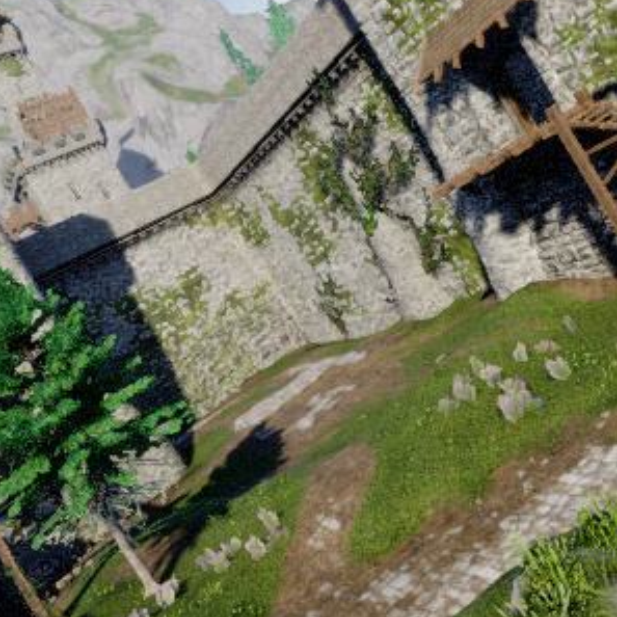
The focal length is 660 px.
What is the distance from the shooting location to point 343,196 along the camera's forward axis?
37.0 m

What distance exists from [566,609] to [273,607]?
9.16 m

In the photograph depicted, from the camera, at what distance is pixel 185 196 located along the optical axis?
47.8 m

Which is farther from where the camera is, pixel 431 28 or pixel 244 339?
pixel 244 339

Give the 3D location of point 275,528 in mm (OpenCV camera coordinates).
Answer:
(-788, 5606, 18195)

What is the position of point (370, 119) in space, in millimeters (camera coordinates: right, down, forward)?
(3158, -9511, 32070)

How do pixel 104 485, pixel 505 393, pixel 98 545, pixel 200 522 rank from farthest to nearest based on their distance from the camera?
1. pixel 98 545
2. pixel 200 522
3. pixel 104 485
4. pixel 505 393

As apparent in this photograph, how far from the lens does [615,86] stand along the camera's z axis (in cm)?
1957

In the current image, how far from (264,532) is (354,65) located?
22.0 m

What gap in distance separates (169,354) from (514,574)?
120 ft

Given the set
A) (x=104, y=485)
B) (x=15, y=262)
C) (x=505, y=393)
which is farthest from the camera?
(x=15, y=262)

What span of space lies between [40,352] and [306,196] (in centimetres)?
2287

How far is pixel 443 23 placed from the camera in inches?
885

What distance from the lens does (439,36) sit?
22.7 meters

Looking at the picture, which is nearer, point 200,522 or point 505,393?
point 505,393

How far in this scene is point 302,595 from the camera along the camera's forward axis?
15.9 m

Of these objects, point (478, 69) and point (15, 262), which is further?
point (15, 262)

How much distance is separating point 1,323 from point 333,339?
29.2 metres

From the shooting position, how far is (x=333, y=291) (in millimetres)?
43625

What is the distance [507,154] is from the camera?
21829 mm

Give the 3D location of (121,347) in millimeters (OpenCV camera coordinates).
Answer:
(-11940, 2262, 44560)

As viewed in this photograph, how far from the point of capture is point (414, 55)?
24.3 m

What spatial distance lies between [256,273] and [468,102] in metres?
28.3
